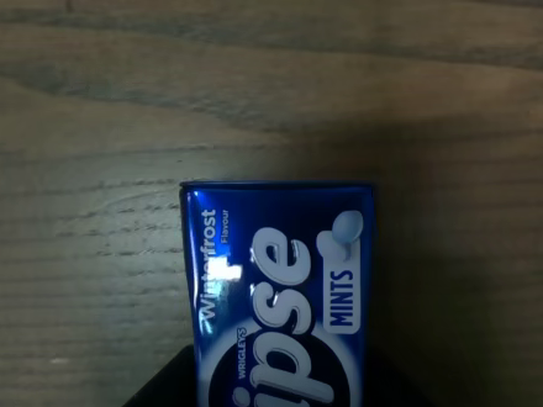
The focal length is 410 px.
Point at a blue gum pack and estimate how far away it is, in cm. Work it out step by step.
Pixel: (277, 234)
Edge pixels: (193, 313), (365, 313)
Apparent size = 365 - 193 = 172 px
True size ~ 3.1 cm
Distance = focal length * true size / apparent size = 410 * 3.1 / 172 = 7.4 cm
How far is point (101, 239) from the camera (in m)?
0.099
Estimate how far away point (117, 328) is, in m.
0.099
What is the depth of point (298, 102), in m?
0.098
